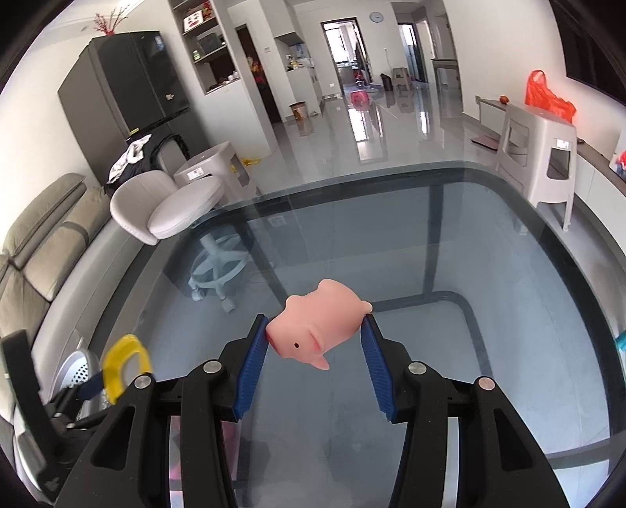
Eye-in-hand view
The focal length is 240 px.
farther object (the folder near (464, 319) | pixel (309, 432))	Not visible.
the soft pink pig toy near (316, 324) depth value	0.101 m.
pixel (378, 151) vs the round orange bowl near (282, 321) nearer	No round orange bowl in this image.
